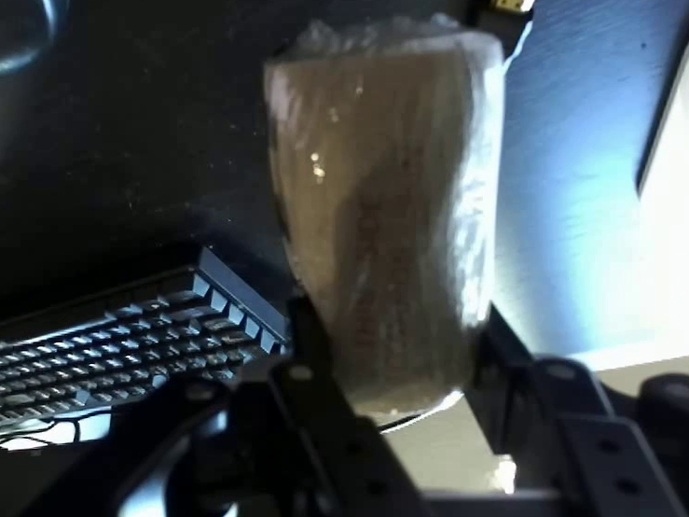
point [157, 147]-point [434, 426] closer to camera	point [157, 147]
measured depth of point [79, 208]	38.6 cm
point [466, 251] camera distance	14.5 cm
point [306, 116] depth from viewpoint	13.7 cm
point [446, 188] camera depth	13.8 cm
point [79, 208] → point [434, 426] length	53.4 cm
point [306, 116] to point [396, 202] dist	2.5 cm
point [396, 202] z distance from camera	13.9 cm
